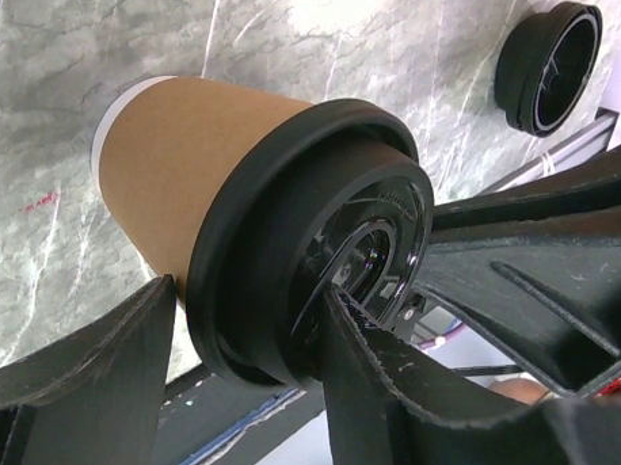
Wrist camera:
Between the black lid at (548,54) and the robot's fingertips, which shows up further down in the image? The robot's fingertips.
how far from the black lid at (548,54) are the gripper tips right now Approximately 29.2 cm.
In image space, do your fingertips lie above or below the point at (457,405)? Above.
